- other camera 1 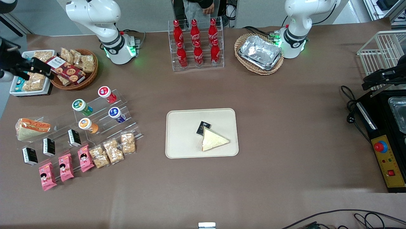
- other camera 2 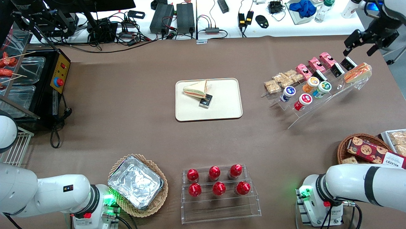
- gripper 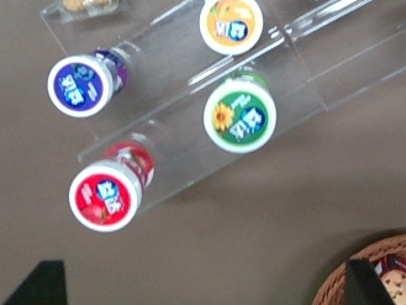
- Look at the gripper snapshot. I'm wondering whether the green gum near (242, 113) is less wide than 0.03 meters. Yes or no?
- No.
